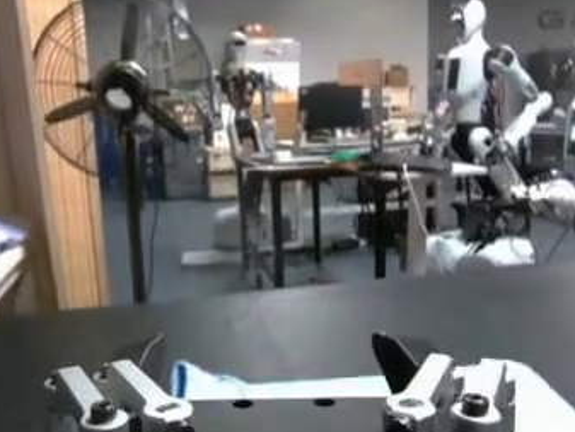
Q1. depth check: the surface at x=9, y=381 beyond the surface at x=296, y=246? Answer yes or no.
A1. No

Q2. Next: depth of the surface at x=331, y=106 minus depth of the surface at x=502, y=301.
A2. 3.52 m

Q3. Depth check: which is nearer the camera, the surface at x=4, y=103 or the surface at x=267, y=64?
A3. The surface at x=4, y=103

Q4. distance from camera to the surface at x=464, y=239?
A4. 3.04 m

